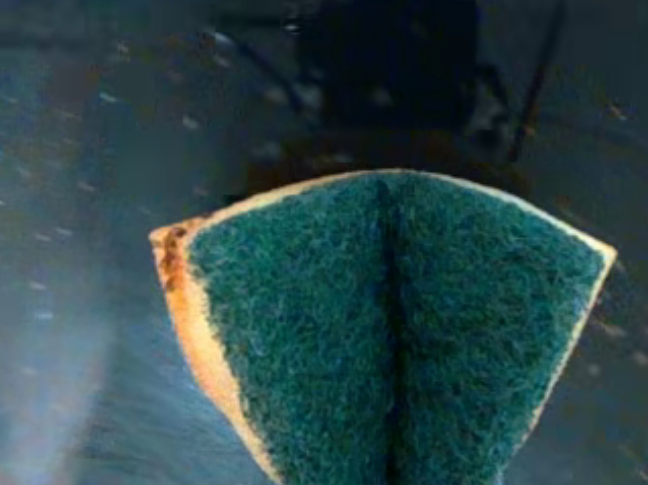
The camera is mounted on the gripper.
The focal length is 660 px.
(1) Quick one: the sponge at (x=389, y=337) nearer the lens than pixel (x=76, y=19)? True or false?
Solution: True
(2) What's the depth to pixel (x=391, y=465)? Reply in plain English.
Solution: About 7.0 cm from the camera.
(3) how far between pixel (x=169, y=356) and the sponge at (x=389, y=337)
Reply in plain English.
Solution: Straight line: 6.3 cm.
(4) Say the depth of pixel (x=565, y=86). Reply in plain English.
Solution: 10.7 cm or so.
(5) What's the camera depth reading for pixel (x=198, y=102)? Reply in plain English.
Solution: Roughly 11.3 cm from the viewpoint.
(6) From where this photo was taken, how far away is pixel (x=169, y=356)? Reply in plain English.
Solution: Maybe 12.6 cm.
